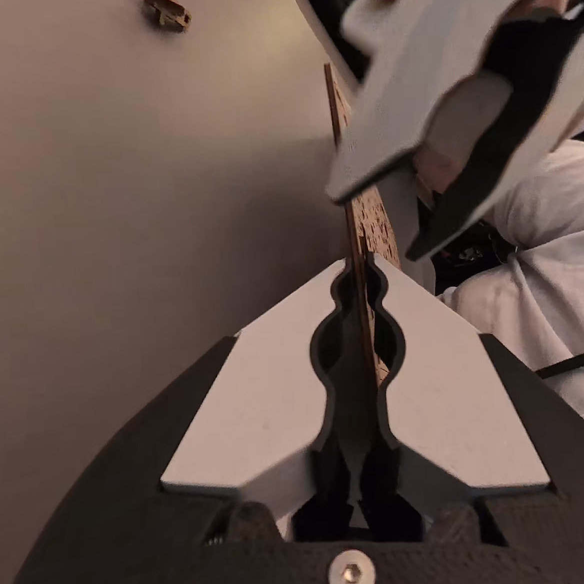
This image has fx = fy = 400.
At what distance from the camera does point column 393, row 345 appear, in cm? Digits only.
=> 9.6
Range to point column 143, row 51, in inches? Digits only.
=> 7.3
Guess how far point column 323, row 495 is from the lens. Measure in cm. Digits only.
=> 18.1
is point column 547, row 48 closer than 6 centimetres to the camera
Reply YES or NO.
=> NO
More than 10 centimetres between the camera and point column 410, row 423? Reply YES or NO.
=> NO
